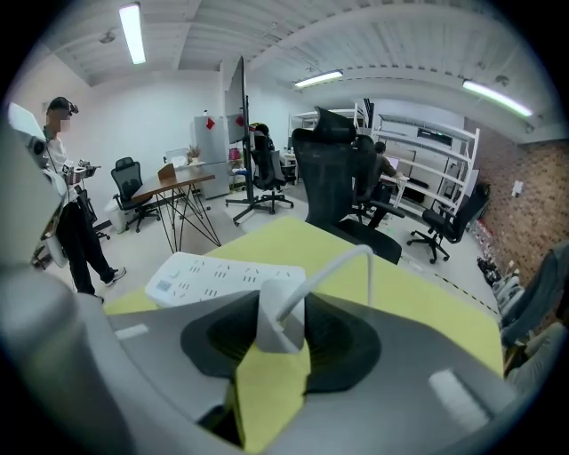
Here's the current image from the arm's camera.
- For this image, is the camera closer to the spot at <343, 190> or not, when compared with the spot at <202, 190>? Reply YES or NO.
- YES
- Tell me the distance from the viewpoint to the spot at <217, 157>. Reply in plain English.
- Its depth is about 2.17 meters.
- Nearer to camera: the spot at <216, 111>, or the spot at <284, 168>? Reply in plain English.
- The closer one is the spot at <284, 168>.
